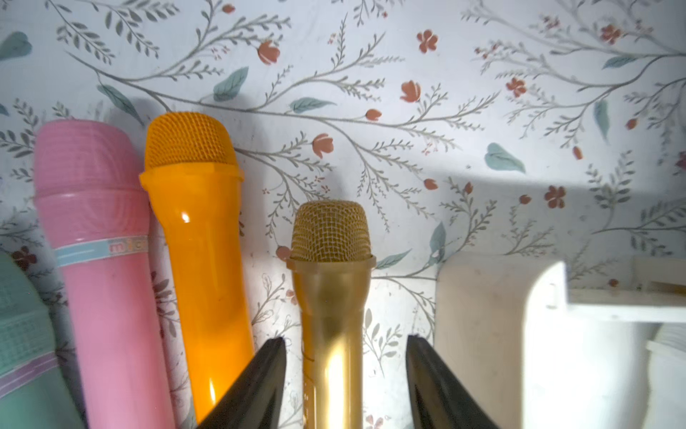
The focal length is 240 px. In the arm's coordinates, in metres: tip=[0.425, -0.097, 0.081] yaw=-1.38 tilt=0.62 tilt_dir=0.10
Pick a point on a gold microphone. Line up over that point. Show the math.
Gold microphone: at (332, 262)
Spot straight below the gripper: (339, 328)
Offset right in the picture ≈ -0.004 m
Offset up in the picture ≈ 0.031 m
Picture right, in the arm's axes = (cos(yaw), sin(yaw)) = (cos(-1.38), sin(-1.38)) = (0.190, -0.982)
Picture up, in the arm's axes = (-sin(yaw), cos(yaw)) = (0.982, 0.190)
Move = offset right × picture right + offset up × picture up = -0.004 × (0.190, -0.982) + 0.031 × (0.982, 0.190) = (0.030, 0.010) m
New position = tip + move = (0.425, -0.097) + (0.030, 0.010) = (0.455, -0.087) m
Distance to move = √(0.030² + 0.010²) = 0.032 m
Lined up before moving (within 0.02 m)? 0.032 ≥ 0.02, so no
